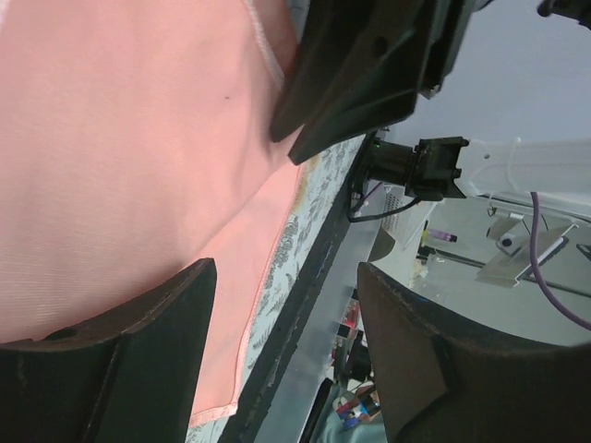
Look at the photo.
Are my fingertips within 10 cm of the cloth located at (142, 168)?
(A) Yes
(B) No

(A)

